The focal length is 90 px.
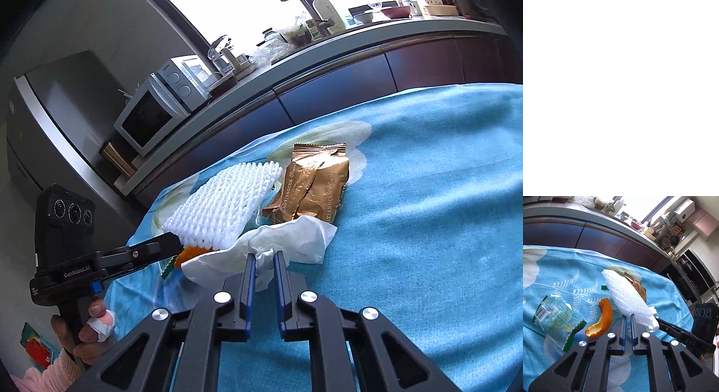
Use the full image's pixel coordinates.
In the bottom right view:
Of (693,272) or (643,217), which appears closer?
(643,217)

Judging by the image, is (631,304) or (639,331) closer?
(639,331)

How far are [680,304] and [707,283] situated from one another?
1464 mm

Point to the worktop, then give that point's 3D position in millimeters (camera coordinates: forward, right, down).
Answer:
(551, 274), at (141, -137, -37)

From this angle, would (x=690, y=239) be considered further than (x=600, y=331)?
Yes

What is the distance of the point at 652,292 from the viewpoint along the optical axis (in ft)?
1.066

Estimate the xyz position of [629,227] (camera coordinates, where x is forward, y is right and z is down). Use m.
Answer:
(0.845, 0.081, -0.754)

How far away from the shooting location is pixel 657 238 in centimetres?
143.2

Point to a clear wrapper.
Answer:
(554,317)

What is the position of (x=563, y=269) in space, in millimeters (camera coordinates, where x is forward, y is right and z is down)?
(165, -121, -51)

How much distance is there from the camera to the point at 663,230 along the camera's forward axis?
1289 mm

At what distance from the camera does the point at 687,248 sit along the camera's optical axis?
1382 mm

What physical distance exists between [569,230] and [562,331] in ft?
1.451

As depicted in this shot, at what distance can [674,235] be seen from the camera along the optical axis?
1.397 meters

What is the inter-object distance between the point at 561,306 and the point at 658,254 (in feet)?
3.964

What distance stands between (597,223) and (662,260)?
118.6 cm

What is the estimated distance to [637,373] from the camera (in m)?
0.124

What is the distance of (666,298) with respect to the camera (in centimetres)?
36.7

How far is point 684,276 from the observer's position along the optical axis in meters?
1.177
